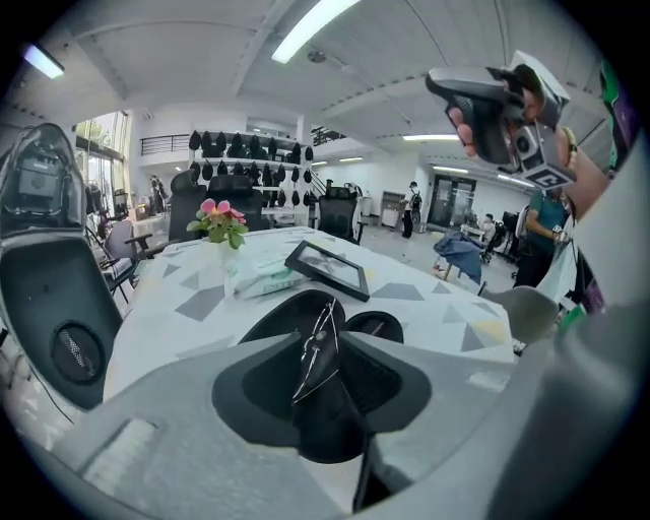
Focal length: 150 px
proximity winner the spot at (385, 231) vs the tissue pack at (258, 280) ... the tissue pack at (258, 280)
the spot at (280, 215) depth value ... 3.21 meters
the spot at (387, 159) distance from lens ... 4.63 meters
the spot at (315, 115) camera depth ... 2.65 meters
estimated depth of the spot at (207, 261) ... 0.34 meters
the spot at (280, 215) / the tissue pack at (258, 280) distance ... 3.22 meters
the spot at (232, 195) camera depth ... 1.05 meters
